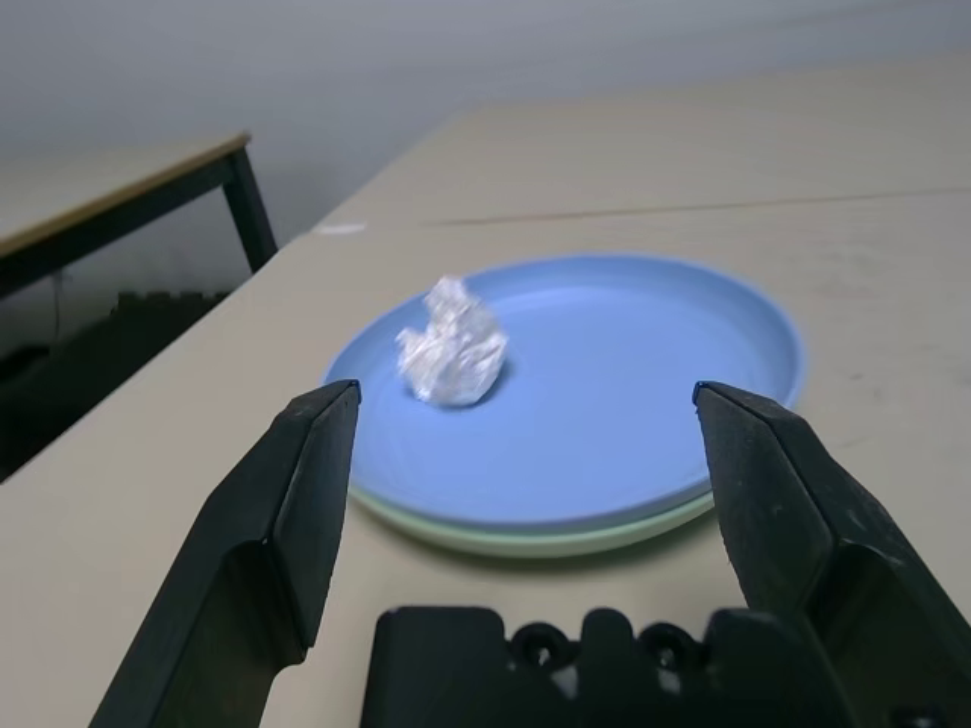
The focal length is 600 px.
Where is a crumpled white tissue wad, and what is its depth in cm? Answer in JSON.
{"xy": [451, 345], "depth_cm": 25.9}
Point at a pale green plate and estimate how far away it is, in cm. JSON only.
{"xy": [531, 542], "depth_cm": 17.7}
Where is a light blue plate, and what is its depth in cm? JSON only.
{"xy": [606, 389], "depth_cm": 26.2}
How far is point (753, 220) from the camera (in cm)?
43.1
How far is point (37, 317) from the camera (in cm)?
192.8
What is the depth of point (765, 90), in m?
0.84
